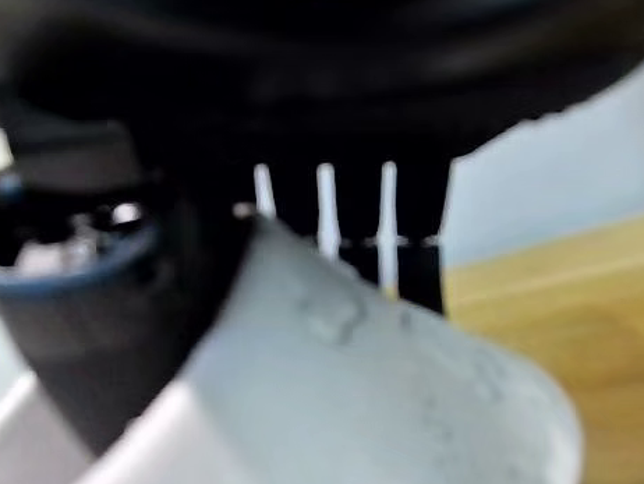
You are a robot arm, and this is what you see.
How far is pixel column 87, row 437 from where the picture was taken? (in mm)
75 millimeters
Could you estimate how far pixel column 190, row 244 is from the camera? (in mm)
67 millimeters
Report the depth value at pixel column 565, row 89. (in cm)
5.7 centimeters
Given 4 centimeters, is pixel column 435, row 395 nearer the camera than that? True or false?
false
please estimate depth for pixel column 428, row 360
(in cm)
7.8 centimeters
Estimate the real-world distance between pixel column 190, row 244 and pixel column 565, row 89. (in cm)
6.0 centimeters
